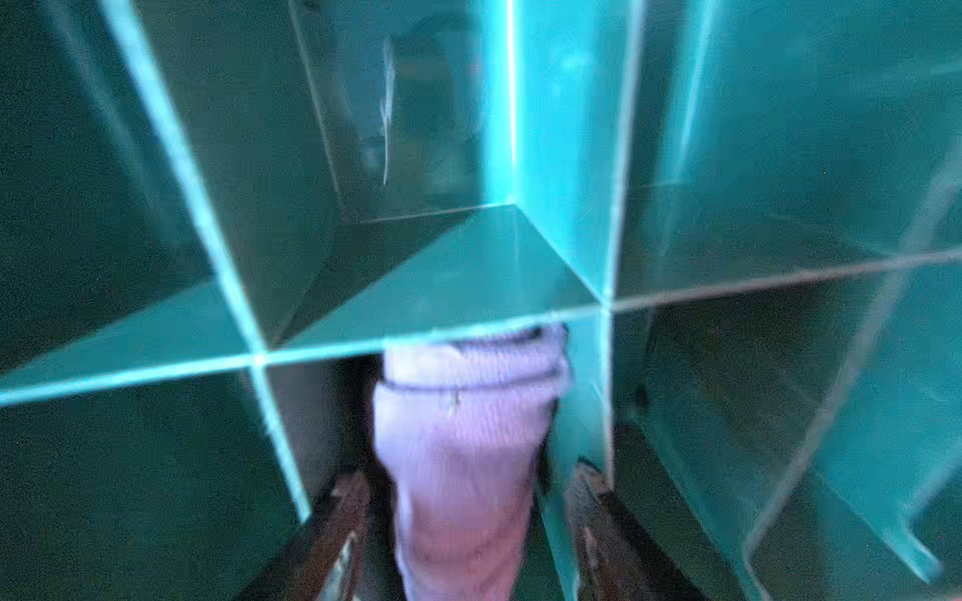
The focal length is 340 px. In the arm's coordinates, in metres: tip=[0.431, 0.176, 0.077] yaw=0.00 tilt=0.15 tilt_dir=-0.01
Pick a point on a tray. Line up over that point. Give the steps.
Tray: at (443, 292)
Spot straight below the gripper: (466, 483)
Offset right in the image ~ -0.004 m
Offset up in the image ~ 0.055 m
Image right, in the arm's axes = (cos(yaw), sin(yaw)) = (cos(0.00), sin(0.00)) = (1.000, 0.000)
Image up, in the arm's axes = (-sin(yaw), cos(yaw)) = (0.000, 1.000)
Move = offset right * image right + offset up * image up = -0.004 * (1.000, 0.000) + 0.055 * (0.000, 1.000) = (-0.004, 0.055) m
New position = tip + move = (0.431, 0.176) + (-0.004, 0.055) = (0.427, 0.231) m
Length of the move = sqrt((-0.004)**2 + 0.055**2) = 0.055 m
Lined up before moving (within 0.02 m)? 0.055 >= 0.02, so no
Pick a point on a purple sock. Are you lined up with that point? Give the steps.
Purple sock: at (464, 430)
Spot straight below the gripper: (466, 483)
Offset right in the image ~ -0.001 m
Offset up in the image ~ 0.024 m
Image right, in the arm's axes = (cos(yaw), sin(yaw)) = (cos(0.00), sin(0.00)) = (1.000, 0.000)
Image up, in the arm's axes = (-sin(yaw), cos(yaw)) = (0.000, 1.000)
Move = offset right * image right + offset up * image up = -0.001 * (1.000, 0.000) + 0.024 * (0.000, 1.000) = (-0.001, 0.024) m
New position = tip + move = (0.431, 0.176) + (-0.001, 0.024) = (0.430, 0.200) m
Length of the move = sqrt((-0.001)**2 + 0.024**2) = 0.024 m
Lined up (within 0.02 m)? 0.024 >= 0.02, so no
